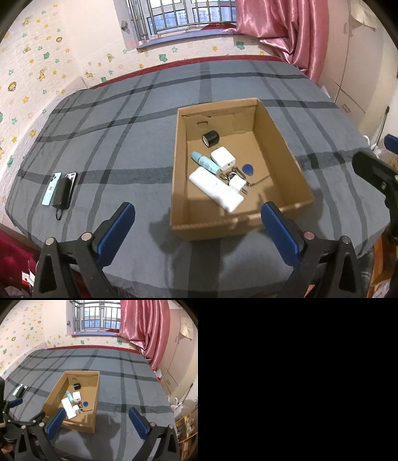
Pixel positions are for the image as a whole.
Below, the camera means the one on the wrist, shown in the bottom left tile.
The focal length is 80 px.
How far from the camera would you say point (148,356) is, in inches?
42.4
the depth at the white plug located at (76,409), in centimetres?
33.4
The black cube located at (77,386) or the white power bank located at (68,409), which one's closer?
white power bank
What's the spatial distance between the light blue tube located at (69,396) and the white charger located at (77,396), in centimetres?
4.5
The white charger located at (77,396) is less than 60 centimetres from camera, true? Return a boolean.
True
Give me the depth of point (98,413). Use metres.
0.348
